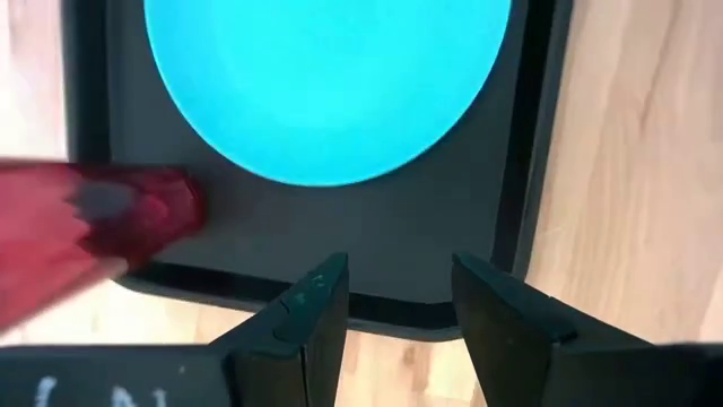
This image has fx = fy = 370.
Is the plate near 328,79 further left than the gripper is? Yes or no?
Yes
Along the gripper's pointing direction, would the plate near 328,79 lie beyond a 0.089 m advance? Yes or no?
Yes
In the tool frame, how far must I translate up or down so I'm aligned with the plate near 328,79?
Up by 0.052 m
